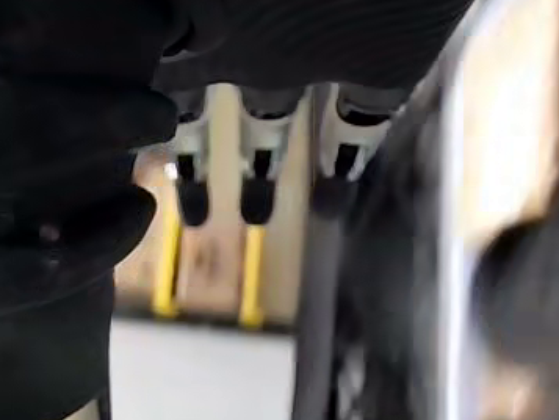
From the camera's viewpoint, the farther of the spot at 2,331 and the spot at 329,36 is the spot at 329,36.
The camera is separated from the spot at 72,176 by 5.9 centimetres.
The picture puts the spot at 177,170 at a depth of 17.1 centimetres.
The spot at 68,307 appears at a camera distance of 6.5 centimetres.
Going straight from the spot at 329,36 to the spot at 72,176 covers 5.3 centimetres.
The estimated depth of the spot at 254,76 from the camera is 9.9 centimetres.
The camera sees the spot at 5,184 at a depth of 5.2 centimetres.
